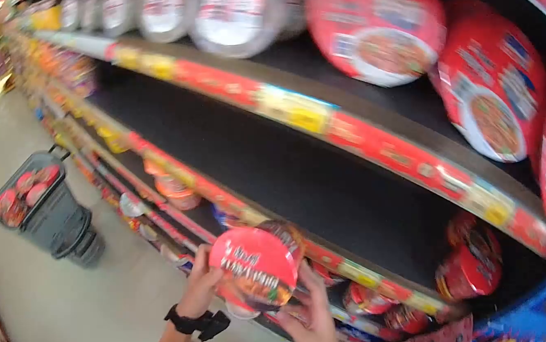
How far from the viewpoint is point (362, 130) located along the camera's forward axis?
0.848 feet

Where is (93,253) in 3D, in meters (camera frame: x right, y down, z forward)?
(-1.043, 0.536, 1.174)

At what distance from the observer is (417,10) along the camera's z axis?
0.236 metres

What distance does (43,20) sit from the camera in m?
0.507

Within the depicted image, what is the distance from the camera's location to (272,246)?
1.041 ft

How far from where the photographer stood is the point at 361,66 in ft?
1.008

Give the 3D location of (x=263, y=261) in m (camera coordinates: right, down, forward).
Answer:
(-0.009, 0.121, 0.324)

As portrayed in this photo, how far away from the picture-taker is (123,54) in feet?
1.211

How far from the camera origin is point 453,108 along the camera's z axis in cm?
25.3

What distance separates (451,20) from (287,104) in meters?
0.263

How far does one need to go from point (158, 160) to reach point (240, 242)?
14.02 inches

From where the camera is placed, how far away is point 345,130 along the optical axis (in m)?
0.265

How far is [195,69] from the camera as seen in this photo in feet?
1.051

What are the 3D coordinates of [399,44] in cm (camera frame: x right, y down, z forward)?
(17.5, -15.6, 27.0)
